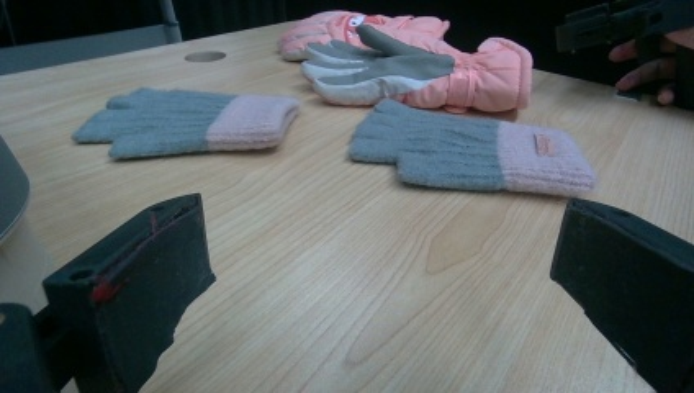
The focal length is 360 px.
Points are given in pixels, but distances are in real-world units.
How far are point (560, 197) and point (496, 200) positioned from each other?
0.138 ft

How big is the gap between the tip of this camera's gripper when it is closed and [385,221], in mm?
86

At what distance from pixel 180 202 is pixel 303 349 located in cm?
8.3

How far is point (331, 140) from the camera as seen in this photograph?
27.3cm

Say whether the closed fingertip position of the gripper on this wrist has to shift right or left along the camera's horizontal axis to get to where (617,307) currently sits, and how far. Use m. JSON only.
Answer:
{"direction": "right", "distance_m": 0.046}

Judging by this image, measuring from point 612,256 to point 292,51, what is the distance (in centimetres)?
41.1

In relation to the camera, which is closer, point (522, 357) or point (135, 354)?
point (135, 354)

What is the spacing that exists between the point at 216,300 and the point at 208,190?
3.33 inches

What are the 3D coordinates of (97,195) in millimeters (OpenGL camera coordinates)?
(-149, 1, -211)

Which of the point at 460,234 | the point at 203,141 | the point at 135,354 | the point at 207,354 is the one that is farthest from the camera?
the point at 203,141

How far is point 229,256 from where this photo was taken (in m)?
0.17

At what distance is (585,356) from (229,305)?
0.14m

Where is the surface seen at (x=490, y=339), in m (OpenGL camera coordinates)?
(0.057, -0.057, -0.142)

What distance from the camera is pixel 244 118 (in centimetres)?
25.9

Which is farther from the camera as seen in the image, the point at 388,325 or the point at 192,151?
the point at 192,151

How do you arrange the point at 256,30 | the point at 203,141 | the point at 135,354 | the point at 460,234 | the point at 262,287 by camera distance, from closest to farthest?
the point at 135,354 → the point at 262,287 → the point at 460,234 → the point at 203,141 → the point at 256,30

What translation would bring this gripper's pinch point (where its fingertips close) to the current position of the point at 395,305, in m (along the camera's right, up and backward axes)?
(0.011, -0.039, -0.040)

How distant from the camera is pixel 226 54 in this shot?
0.45 m

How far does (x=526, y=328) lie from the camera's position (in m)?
0.15

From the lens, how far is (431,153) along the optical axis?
0.780ft

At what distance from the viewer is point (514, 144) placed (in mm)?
238

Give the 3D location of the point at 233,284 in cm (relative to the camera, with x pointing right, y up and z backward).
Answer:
(-5.1, -3.9, -16.0)

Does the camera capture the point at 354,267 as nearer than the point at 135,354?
No

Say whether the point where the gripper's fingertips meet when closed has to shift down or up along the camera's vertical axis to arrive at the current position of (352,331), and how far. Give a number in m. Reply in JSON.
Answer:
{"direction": "down", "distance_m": 0.047}

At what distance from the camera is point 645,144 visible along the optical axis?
282mm

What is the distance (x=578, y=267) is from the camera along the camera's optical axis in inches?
3.19

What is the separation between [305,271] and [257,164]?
10.2 cm
